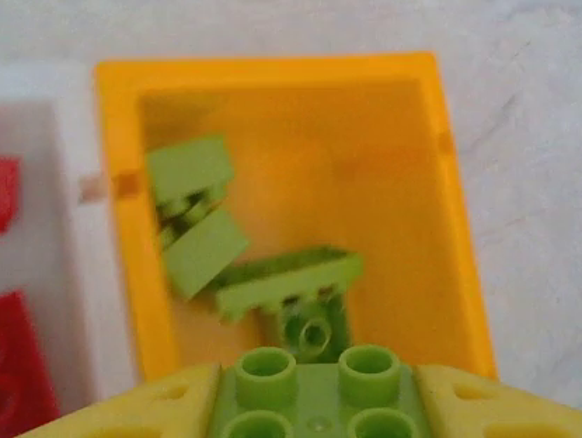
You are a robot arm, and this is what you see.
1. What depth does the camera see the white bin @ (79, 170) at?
Estimated at 14.6 cm.
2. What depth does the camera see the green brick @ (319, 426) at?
Estimated at 8.0 cm.
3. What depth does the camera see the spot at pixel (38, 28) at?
Estimated at 21.5 cm.
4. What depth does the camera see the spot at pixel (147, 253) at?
Estimated at 15.0 cm.
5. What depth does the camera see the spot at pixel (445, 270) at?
Estimated at 20.0 cm.
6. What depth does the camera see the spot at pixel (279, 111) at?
Estimated at 20.2 cm.
